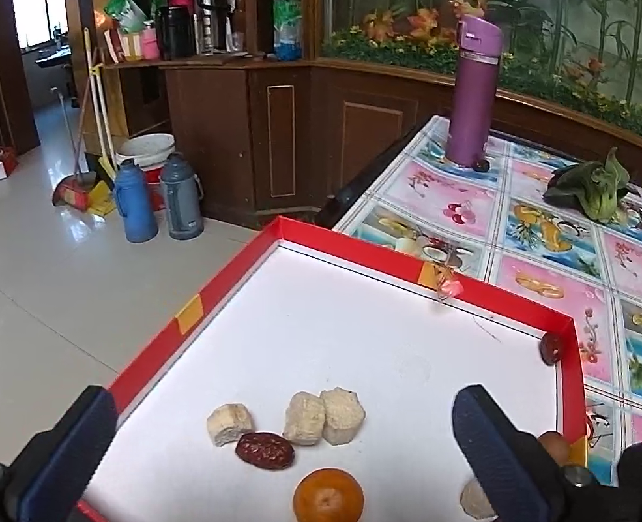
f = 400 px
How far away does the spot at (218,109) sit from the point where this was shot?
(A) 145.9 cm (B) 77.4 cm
(A)
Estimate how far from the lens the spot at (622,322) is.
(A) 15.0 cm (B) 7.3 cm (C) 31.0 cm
(C)
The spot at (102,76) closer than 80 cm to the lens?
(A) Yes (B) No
(B)
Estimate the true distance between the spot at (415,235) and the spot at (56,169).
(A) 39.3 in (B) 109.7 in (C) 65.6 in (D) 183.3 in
(B)
